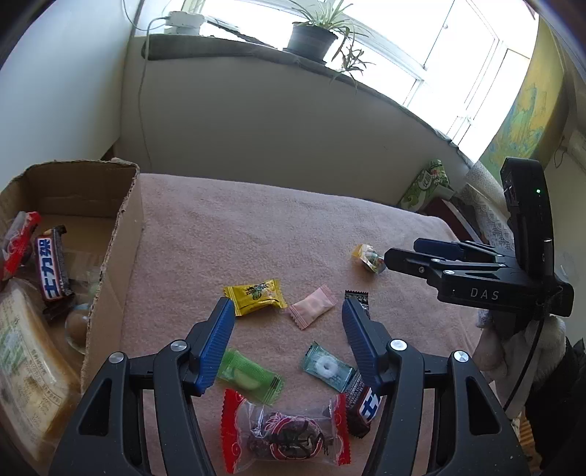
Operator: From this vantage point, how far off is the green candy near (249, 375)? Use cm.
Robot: Close to 13.2 cm.
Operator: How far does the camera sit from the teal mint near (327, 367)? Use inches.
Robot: Looks like 6.1 in.
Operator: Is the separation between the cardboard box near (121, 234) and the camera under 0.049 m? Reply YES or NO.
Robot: NO
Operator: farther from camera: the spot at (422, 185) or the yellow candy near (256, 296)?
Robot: The spot at (422, 185).
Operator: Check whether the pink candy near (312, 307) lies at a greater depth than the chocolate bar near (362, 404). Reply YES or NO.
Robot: YES
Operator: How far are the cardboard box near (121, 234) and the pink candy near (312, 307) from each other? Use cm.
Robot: Roughly 15.8 cm.
